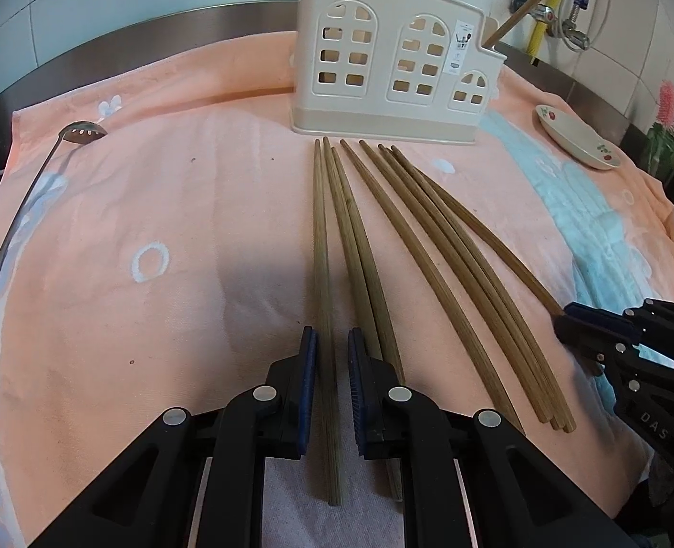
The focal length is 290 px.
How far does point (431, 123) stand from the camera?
235 millimetres

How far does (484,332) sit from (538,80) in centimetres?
55.5

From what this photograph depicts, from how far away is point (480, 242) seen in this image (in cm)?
17.6

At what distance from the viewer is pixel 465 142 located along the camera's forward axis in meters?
0.260

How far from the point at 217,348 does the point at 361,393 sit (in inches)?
2.76

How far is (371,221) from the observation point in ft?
0.574

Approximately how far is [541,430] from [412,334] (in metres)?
0.089

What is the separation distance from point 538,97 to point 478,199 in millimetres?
400

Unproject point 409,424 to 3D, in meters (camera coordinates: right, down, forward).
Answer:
(0.018, 0.038, 0.066)

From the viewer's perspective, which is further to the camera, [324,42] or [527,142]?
[527,142]

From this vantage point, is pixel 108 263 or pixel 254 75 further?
pixel 254 75

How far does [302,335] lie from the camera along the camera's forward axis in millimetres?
128

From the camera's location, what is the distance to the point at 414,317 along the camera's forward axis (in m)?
0.139

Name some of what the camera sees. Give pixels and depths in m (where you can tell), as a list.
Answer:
- cream utensil holder (396, 59): 0.181 m
- pink towel (162, 203): 0.164 m
- metal slotted spoon (86, 132)

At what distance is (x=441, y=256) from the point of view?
16.5 centimetres

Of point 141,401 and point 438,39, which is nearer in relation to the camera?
point 141,401

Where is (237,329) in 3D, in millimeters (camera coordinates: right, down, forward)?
(-44, 25, 125)

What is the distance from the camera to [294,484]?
0.090m
